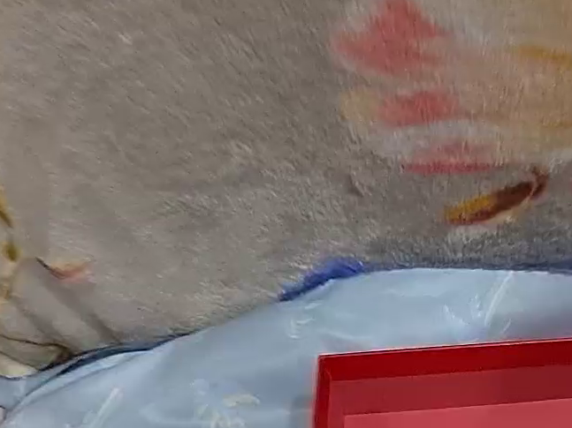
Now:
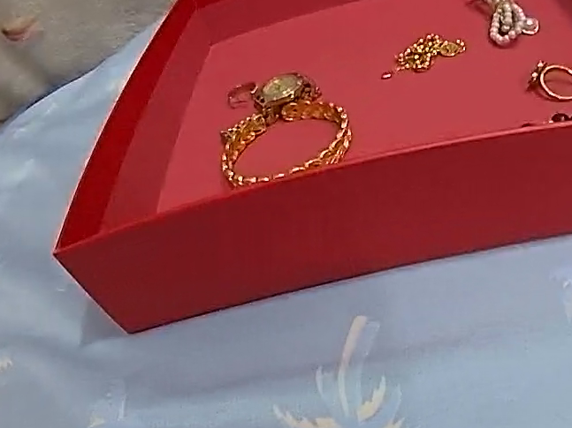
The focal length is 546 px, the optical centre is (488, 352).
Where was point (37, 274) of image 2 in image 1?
out of view
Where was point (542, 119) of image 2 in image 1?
out of view
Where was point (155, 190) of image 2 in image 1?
out of view
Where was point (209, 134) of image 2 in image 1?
out of view
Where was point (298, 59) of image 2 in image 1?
out of view
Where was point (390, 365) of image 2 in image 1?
out of view
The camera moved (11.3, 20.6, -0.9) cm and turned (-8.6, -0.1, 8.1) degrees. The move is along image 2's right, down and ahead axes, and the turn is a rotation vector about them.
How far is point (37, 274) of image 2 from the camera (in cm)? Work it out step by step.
In image 1: out of view, so can't triangulate
Depth by eye ≈ 19.2 cm
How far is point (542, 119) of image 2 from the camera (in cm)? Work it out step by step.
In image 1: out of view, so can't triangulate
Depth by eye ≈ 21.7 cm
